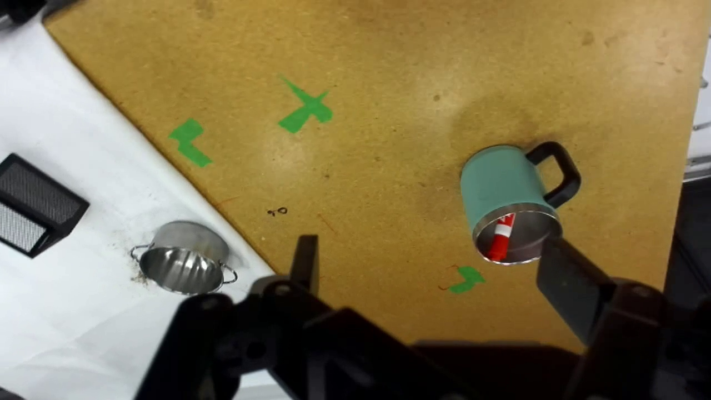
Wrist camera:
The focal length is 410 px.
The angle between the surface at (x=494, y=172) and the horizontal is 90 deg.
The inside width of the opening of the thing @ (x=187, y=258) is 4.1 inches.
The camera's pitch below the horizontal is 47 deg.
